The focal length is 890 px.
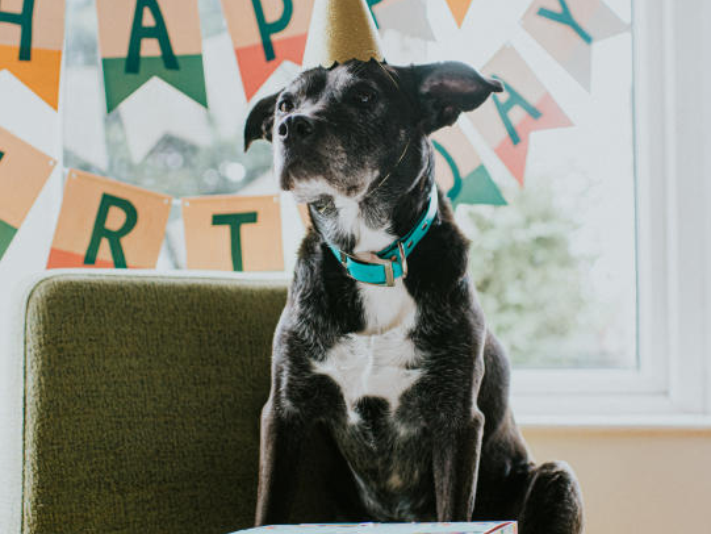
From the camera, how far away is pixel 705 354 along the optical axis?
1.95m

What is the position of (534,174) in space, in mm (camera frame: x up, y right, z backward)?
(216, 416, -2071)

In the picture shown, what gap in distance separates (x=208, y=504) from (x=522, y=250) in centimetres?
108

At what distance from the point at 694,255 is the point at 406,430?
1104 mm

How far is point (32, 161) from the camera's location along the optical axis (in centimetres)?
165

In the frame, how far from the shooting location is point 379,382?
1110mm

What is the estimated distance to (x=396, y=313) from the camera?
112 cm

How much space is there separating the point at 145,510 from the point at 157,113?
0.96m

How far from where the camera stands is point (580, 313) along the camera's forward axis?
6.74 ft

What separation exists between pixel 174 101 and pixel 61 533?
3.44 ft

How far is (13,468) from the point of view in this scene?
113 cm

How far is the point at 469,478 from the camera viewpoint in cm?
109

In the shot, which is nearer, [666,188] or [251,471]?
[251,471]

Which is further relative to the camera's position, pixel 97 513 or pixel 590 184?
pixel 590 184

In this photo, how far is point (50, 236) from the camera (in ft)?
5.96

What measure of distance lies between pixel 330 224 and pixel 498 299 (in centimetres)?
100

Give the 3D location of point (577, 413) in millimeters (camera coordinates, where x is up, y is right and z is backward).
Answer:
(-323, 490, -1970)

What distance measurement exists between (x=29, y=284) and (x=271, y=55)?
75cm

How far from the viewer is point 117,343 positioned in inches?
47.4

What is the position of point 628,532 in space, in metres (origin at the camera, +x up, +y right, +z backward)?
(-0.52, 0.54, -1.78)

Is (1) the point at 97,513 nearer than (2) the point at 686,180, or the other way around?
(1) the point at 97,513
